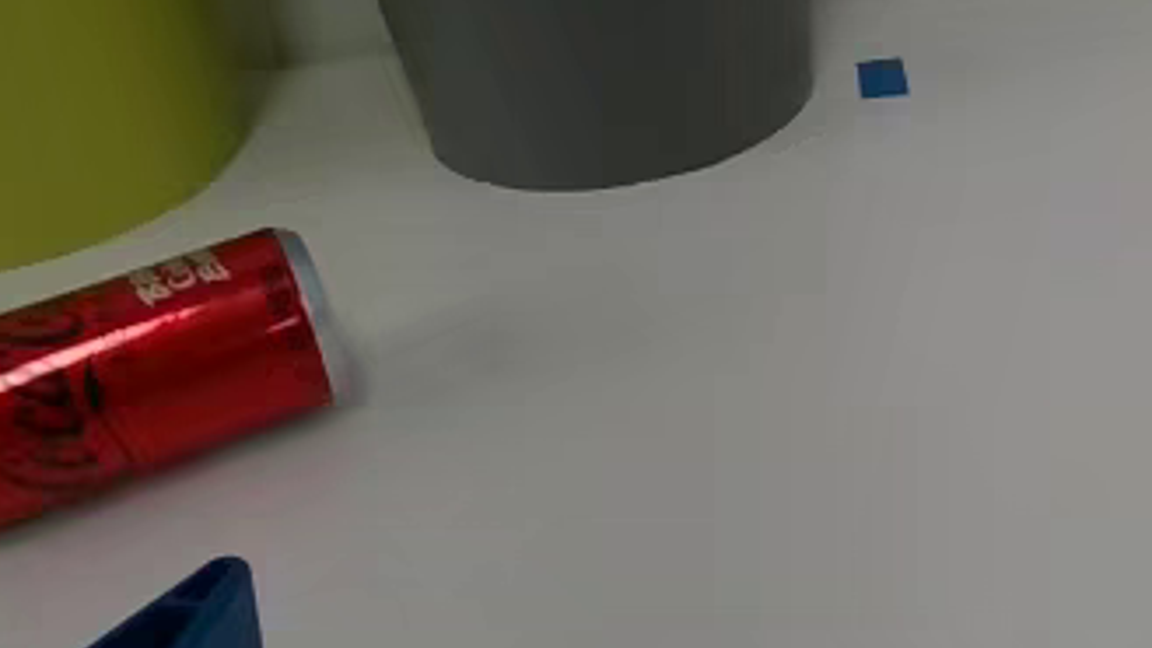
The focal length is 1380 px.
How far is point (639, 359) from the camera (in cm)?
39.7
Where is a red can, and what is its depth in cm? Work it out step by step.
Position in the image: (8, 418)
Endpoints: (88, 289), (149, 472)
Size in pixels = sqrt((149 - 88)^2 + (472 - 289)^2) = 193 px
Physical size: about 5.1 cm
Depth = focal length * physical size / size in pixels = 1380 * 5.1 / 193 = 36.5 cm
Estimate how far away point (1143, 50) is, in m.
0.55
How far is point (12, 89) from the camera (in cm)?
46.6
